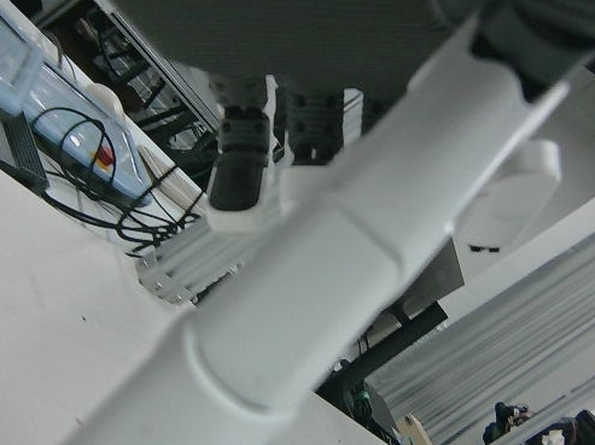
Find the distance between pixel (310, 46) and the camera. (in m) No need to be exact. about 0.11 metres
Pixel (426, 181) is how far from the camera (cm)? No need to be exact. about 8 centimetres
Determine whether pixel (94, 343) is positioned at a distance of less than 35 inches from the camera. yep
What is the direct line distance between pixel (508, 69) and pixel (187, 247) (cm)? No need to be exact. about 58 centimetres
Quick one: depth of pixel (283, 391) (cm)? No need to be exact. about 7 centimetres
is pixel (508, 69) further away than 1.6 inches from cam yep
